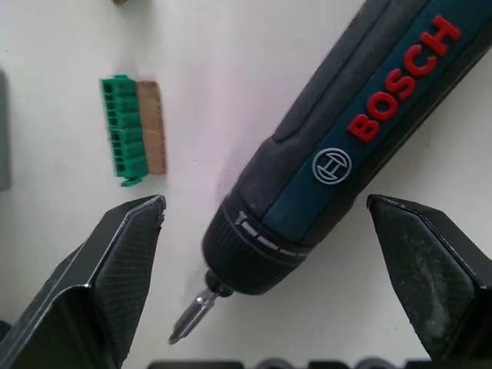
If air were blown at the green connector from the photo's middle outward, which way would the green connector be pushed, left or right?
[A] left
[B] right

A

A puck slides from the green connector horizontally toward the right border of the image. Will it go over the image's central vertical line?
[A] yes
[B] no

A

